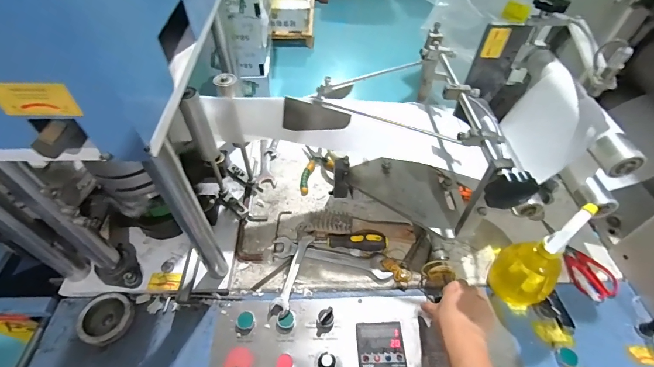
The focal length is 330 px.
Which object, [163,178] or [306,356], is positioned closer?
[163,178]

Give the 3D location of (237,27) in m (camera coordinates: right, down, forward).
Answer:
(-0.485, -0.845, 1.758)

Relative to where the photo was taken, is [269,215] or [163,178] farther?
[269,215]

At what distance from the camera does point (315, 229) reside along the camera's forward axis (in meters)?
0.633

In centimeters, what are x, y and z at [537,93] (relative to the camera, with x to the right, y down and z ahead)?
(40.2, -17.2, 62.0)

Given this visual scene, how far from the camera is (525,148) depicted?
62.8cm

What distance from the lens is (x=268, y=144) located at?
80.1 cm

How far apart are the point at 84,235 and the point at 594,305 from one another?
0.837 meters

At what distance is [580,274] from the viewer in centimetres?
59.8

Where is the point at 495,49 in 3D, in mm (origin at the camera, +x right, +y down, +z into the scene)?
(342, -273, 661)

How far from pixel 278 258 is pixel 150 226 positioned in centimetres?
24.2

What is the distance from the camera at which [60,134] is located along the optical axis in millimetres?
260

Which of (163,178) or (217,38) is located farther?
(217,38)

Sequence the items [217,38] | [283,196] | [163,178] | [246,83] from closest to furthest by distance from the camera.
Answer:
[163,178]
[217,38]
[283,196]
[246,83]

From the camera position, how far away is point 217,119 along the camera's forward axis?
53.9cm

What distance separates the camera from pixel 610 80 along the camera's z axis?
49.4 cm

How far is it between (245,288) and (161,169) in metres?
0.292

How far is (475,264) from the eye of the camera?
0.612 meters

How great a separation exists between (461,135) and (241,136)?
0.357 metres

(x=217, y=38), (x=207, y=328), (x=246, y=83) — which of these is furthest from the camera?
(x=246, y=83)

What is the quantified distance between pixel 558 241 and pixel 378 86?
222.6 centimetres

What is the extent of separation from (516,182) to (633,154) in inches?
9.39

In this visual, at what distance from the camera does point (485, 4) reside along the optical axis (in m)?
1.466
